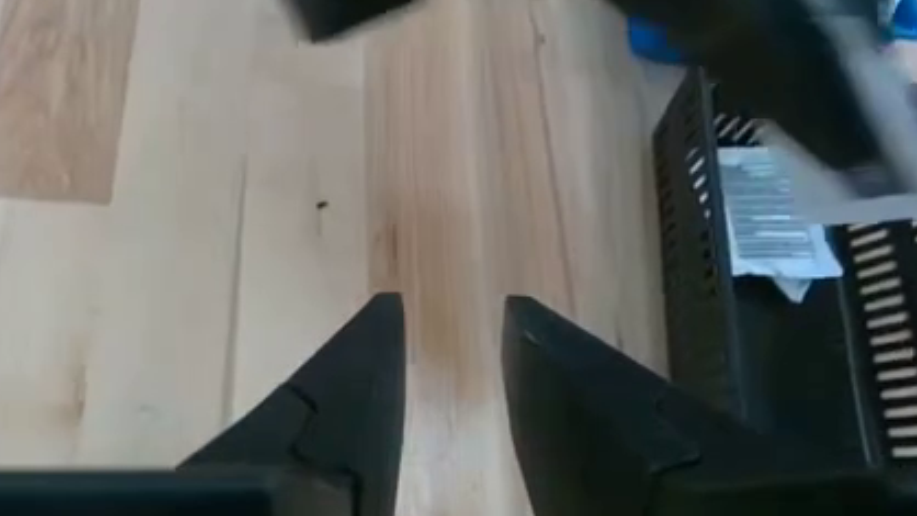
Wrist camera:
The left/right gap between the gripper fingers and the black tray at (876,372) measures 17.4 cm to the right.
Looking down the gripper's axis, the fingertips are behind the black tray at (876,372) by 13.2 cm.
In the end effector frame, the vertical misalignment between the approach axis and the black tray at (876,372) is 9.9 cm down.
